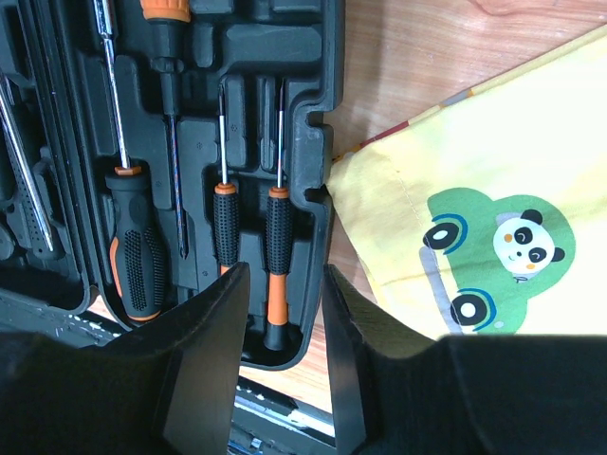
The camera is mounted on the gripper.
Prompt: From where the camera sits, does pixel <75, 389> lie nearer than pixel <133, 133>? True or false?
Response: true

Prompt: What distance separates pixel <446, 205> from the camera? Tell me briefly.
Response: Estimated at 6.7 inches.

Prompt: What's the camera's distance to pixel <371, 74>? Answer in a sentence.
Response: The depth is 6.7 inches.

Prompt: From the camera's point of view, is pixel <221, 72> or pixel <491, 132> farther away? Answer in a sentence.
Response: Pixel <221, 72> is the more distant one.

Prompt: Depth of pixel <390, 239> from the viewer? Tell me briefly.
Response: Estimated at 7.0 inches.

Prompt: how far is it pixel <371, 74> to pixel <133, 133>
Tell me briefly.
Response: approx 5.0 inches

